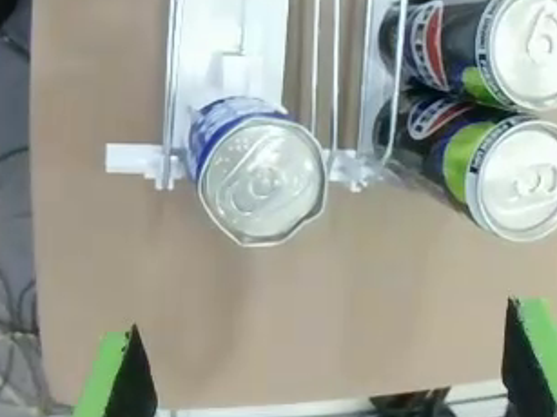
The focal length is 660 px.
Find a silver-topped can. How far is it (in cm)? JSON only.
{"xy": [507, 167], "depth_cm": 27.0}
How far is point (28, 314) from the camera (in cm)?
124.6
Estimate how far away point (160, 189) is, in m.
0.386
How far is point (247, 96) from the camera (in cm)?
34.2
